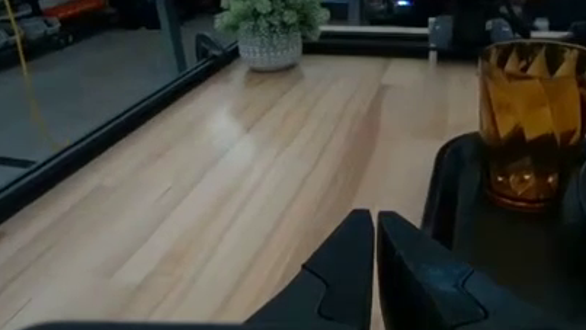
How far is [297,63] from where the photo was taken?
0.734 m

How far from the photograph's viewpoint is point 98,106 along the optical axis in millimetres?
3253

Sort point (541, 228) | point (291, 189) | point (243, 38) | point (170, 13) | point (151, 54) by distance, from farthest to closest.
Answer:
1. point (151, 54)
2. point (170, 13)
3. point (243, 38)
4. point (291, 189)
5. point (541, 228)

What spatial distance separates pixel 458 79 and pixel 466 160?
0.256 meters

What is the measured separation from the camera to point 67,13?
474.5 centimetres

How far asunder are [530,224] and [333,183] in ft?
0.544

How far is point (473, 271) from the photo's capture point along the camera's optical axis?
0.236ft

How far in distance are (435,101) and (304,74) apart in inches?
8.16

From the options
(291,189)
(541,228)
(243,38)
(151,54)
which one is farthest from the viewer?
(151,54)

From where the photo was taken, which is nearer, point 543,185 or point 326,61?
point 543,185

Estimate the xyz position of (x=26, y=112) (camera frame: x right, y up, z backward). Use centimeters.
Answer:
(-173.4, 34.6, -323.8)

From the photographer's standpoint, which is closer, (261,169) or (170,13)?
(261,169)

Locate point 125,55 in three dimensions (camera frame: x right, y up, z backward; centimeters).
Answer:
(-145.7, 96.1, -426.2)

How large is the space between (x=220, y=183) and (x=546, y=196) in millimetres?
277

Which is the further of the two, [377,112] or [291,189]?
[377,112]

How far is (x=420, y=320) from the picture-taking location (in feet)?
0.240

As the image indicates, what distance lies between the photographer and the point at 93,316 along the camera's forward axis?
311 millimetres

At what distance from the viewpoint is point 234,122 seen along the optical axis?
0.555m

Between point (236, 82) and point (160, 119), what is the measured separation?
0.140 metres

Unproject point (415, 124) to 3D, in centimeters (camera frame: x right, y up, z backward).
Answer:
(13.6, 4.5, -51.2)

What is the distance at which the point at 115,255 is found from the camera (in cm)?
36.4

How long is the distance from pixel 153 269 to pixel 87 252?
6.0 centimetres

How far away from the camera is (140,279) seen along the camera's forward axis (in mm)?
337
